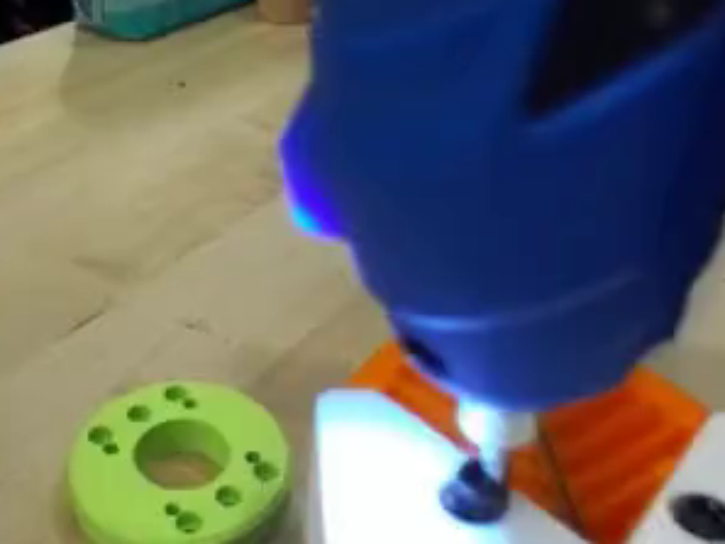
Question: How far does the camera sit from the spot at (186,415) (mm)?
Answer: Its depth is about 354 mm.

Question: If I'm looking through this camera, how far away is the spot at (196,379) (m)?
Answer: Estimated at 0.404 m.

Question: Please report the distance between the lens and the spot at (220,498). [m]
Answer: Close to 0.327 m.

